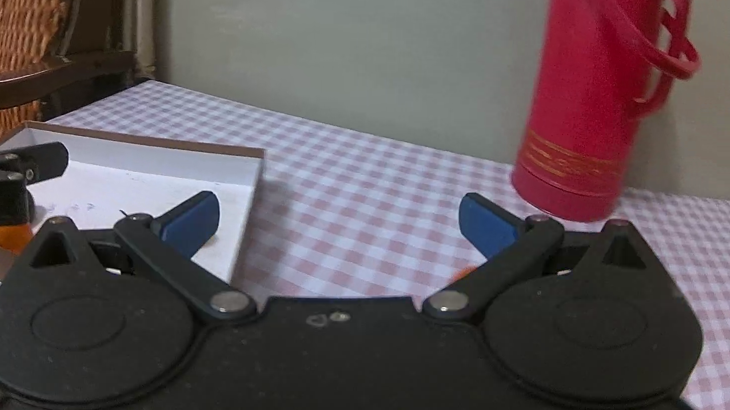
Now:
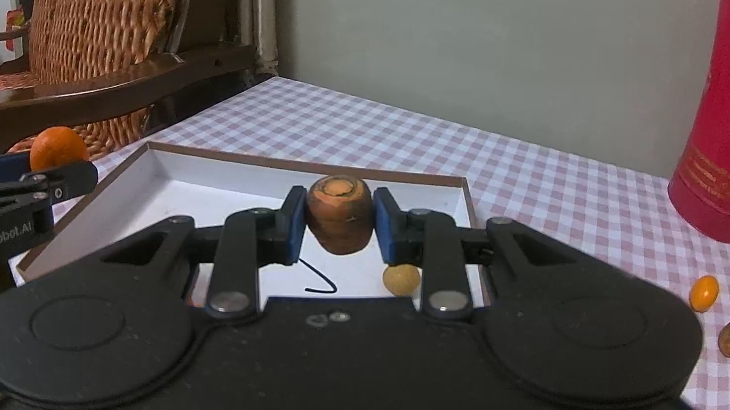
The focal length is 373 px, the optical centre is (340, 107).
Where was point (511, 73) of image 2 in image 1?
[349, 71]
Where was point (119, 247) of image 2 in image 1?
on the gripper
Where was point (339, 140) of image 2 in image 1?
[186, 129]
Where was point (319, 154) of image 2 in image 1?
hidden
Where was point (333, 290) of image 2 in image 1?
hidden
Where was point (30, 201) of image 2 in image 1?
on the gripper
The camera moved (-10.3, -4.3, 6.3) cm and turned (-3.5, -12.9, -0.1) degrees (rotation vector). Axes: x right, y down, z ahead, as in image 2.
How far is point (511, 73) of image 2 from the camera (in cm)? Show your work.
In image 1: (349, 71)
Lens distortion: too large to triangulate
Depth by eye ≈ 49.9 cm
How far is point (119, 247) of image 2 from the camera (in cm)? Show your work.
In image 1: it moves with the camera, so can't triangulate
Depth by eye ≈ 7.2 cm
